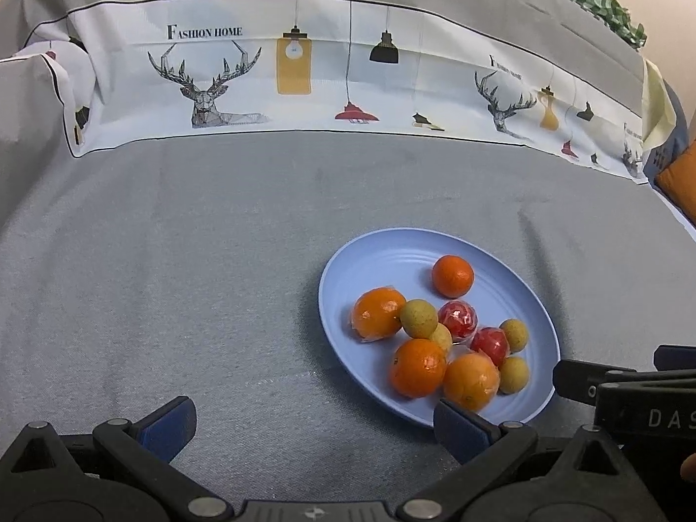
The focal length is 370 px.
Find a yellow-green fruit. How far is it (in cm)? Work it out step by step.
Pixel: (416, 315)
Edges: (418, 299), (418, 338)
Size in pixels = 338 − 299 = 39 px
Physical size ≈ 2.5 cm
Depth = focal length × physical size / size in pixels = 370 × 2.5 / 39 = 23.7 cm
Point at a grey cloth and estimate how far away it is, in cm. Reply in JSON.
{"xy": [105, 284], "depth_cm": 26.4}
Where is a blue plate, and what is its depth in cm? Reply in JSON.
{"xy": [397, 257], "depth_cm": 32.1}
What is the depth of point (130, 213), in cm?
33.0
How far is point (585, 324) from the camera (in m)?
0.31
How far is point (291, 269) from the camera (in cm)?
30.6
